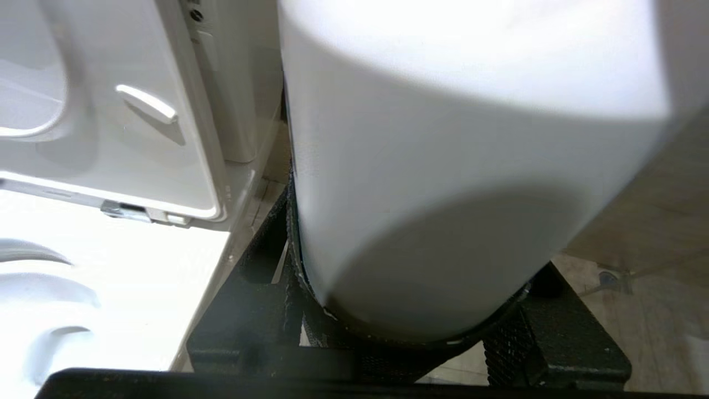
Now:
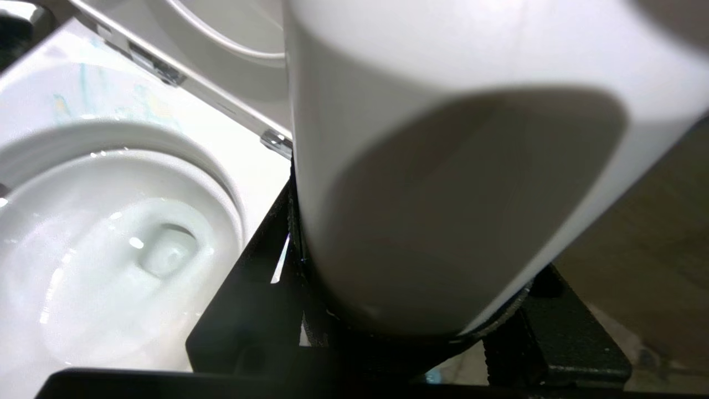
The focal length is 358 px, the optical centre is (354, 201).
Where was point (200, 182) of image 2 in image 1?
[66, 275]
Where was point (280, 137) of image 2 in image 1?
[118, 204]
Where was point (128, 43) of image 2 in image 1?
out of view
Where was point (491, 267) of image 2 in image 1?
on the gripper
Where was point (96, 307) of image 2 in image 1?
out of view
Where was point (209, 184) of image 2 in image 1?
[75, 274]
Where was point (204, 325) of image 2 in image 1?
on the gripper
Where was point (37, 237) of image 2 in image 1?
out of view
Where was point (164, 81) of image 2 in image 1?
out of view
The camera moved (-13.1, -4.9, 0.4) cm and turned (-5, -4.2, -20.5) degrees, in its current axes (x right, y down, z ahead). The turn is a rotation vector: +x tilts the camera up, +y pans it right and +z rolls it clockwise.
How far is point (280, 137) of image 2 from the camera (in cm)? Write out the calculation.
Match in image 1: (118, 204)
Lens distortion: small
Corrected for the turn = (118, 204) rotated by (5, 4.2, 20.5) degrees = (169, 98)
Parallax in x = 169 - 280 = -111 px
Pixels from centre = 169 - 354 = -185 px
Depth = (focal length · move right - pixels from centre · move ahead) / parallax = (358 · (-13.1) - (-185) · 0.4) / (-111) = (-4689.8 - (-74)) / (-111) = -4615.8 / (-111) = 41.6 cm
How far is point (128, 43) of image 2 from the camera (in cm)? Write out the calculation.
Match in image 1: out of view, so can't triangulate
Depth by eye ≈ 41.0 cm
